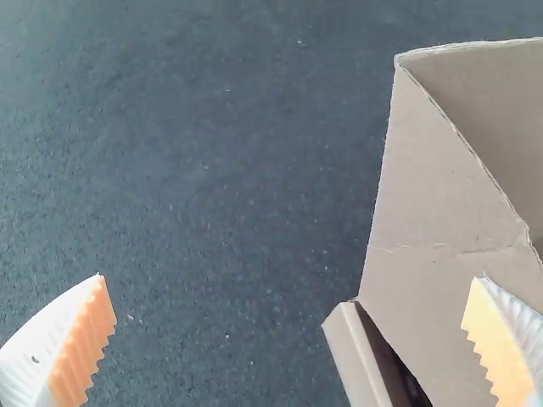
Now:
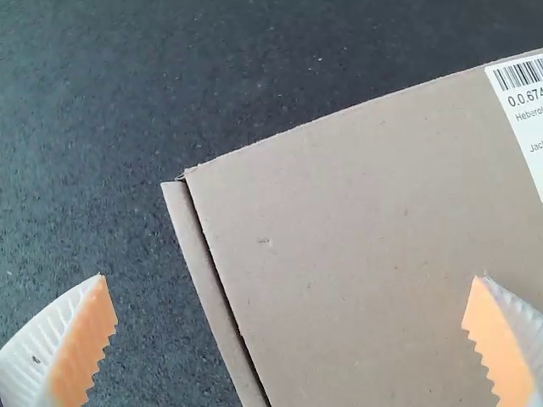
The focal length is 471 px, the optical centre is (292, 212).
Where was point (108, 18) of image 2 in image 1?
[246, 118]
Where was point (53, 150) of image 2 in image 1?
[191, 224]
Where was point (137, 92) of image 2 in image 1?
[274, 196]
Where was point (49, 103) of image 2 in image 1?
[187, 180]
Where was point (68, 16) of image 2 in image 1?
[204, 101]
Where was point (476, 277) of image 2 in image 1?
moved
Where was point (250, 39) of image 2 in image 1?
[367, 175]
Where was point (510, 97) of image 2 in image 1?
out of view
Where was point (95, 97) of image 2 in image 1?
[235, 189]
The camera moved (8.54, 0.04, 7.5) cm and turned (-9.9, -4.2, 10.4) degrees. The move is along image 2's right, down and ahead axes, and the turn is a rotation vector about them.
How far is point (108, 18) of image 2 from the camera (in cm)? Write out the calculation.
Same point in image 1: (246, 118)
Lens distortion: too large to triangulate
Depth by eye ≈ 23.9 cm
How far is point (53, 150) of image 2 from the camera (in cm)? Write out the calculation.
Same point in image 1: (191, 224)
Lens distortion: too large to triangulate
Depth by eye ≈ 22.5 cm
